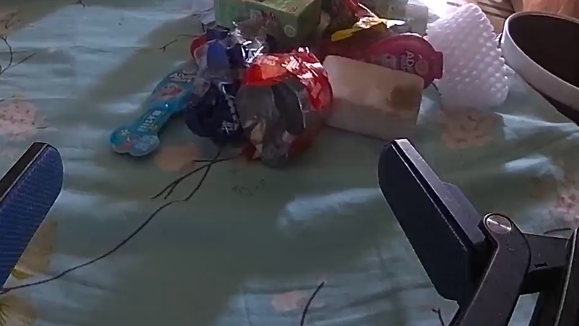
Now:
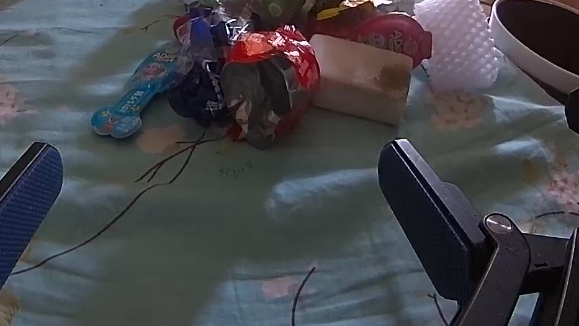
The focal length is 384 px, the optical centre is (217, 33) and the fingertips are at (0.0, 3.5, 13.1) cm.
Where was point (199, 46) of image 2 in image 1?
[215, 68]
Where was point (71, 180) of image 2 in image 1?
[89, 195]
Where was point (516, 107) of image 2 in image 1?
[525, 124]
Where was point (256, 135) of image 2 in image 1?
[270, 155]
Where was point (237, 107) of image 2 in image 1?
[252, 128]
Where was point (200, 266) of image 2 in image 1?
[213, 279]
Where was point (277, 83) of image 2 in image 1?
[291, 104]
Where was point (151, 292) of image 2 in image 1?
[165, 304]
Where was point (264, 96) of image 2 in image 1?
[278, 117]
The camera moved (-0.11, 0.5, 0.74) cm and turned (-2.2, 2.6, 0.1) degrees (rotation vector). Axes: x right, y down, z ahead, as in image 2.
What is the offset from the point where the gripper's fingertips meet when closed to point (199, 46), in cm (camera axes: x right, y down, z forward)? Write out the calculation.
In image 1: (215, 68)
Lens distortion: small
Corrected for the turn = (215, 68) rotated by (2.2, -2.6, -0.1) degrees = (198, 53)
Disparity in y = 53 − 46 = 7 px, too small to triangulate
Estimated depth ≈ 25.3 cm
Right of the camera = (x − centre x) × depth / focal length = (199 − 217) × 25.3 / 384 = -1.2 cm
Down from the camera = (y − centre y) × depth / focal length = (46 − 33) × 25.3 / 384 = 0.9 cm
From the fingertips = (right, down, depth) − fingertips = (-1.2, 0.9, 25.3) − (0.0, 3.5, 13.1) = (-1.2, -2.6, 12.2) cm
If I closed now, would that point be between the fingertips? no
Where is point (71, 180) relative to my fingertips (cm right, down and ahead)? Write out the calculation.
In image 1: (89, 195)
Lens distortion: too large to triangulate
Estimated depth ≈ 19.8 cm
Right of the camera ≈ -8.4 cm
Down from the camera ≈ 8.4 cm
From the fingertips = (right, down, depth) − fingertips = (-8.4, 8.4, 19.8) − (0.0, 3.5, 13.1) = (-8.4, 4.9, 6.7) cm
If I closed now, would that point be between the fingertips? no
